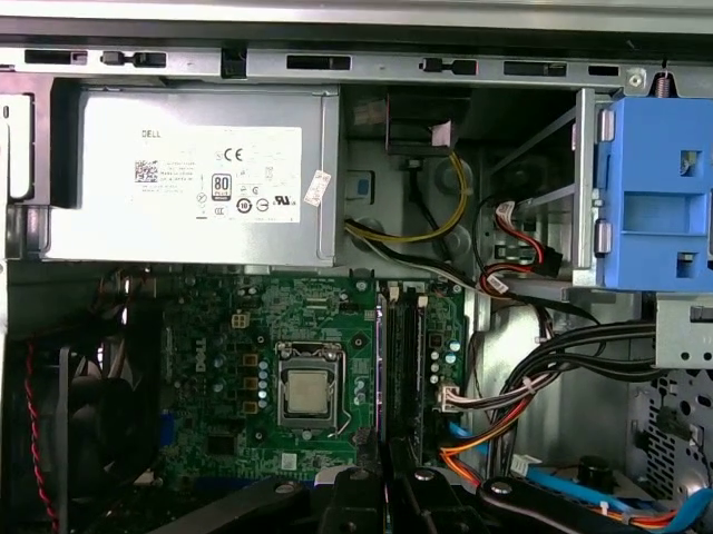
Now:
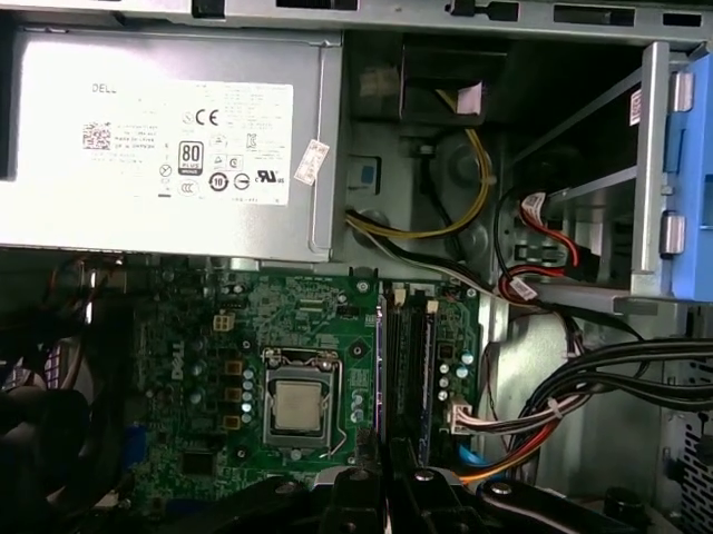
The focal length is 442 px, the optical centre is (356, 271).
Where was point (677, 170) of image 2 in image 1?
[606, 187]
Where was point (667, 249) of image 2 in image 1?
[600, 249]
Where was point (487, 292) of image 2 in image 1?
[470, 287]
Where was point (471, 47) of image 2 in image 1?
[441, 94]
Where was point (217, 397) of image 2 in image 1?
[237, 386]
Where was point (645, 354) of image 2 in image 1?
[601, 336]
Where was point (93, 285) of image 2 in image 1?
[127, 291]
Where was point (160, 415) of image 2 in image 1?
[187, 403]
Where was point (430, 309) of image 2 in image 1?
[421, 304]
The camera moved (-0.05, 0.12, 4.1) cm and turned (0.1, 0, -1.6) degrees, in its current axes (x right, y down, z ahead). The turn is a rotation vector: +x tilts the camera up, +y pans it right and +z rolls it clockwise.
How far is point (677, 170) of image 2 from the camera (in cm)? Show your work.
Same point in image 1: (606, 187)
Lens distortion: small
Corrected for the turn = (606, 187) rotated by (-0.1, 0, 1.6) degrees = (608, 195)
Shift in x = 608 − 677 = -69 px
Pixels from centre = 608 − 356 = 252 px
Depth = (focal length × move right − pixels from centre × move ahead) ÷ shift = (442 × (-0.05) − 252 × 4.1) ÷ (-69) = (-22.1 − 1033.2) ÷ (-69) = -1055.3 ÷ (-69) = 15.3 cm
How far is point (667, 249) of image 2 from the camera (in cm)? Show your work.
Same point in image 1: (600, 249)
Lens distortion: small
Corrected for the turn = (600, 249) rotated by (-0.1, 0, 1.6) degrees = (600, 257)
Shift in x = 600 − 667 = -67 px
Pixels from centre = 600 − 356 = 244 px
Depth = (focal length × move right − pixels from centre × move ahead) ÷ shift = (442 × (-0.05) − 244 × 4.1) ÷ (-67) = (-22.1 − 1000.4) ÷ (-67) = -1022.5 ÷ (-67) = 15.3 cm
